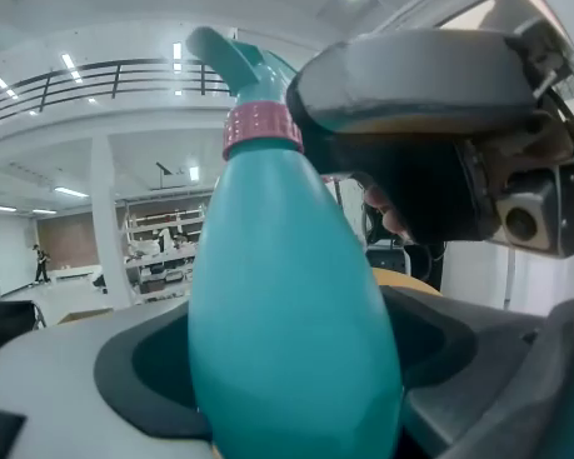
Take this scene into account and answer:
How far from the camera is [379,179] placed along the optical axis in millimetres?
81

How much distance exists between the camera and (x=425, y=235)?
0.289 feet

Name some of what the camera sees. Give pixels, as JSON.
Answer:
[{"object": "pink collar", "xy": [261, 129]}]

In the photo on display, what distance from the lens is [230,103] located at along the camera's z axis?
2166 mm

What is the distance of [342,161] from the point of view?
8.4 centimetres

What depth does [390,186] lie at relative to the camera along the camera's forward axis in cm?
8.1
